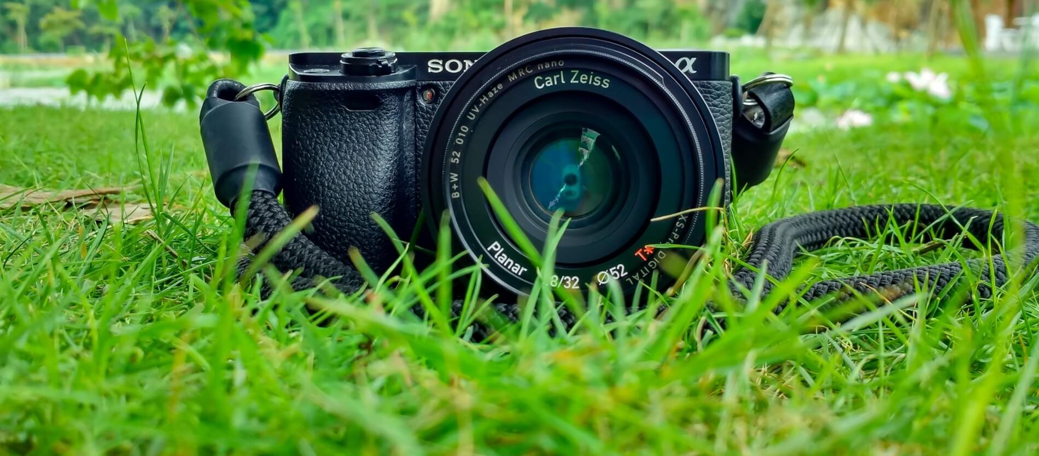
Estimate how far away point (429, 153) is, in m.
0.34
